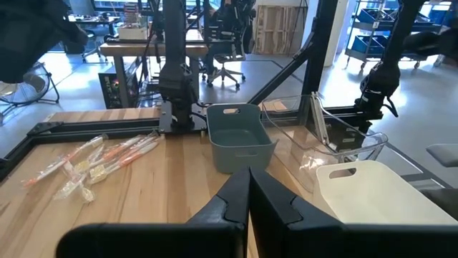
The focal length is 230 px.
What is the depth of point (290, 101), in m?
0.73
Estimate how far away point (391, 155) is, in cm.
205.6
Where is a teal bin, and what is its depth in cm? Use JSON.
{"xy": [240, 139], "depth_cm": 61.3}
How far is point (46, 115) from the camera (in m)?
2.53
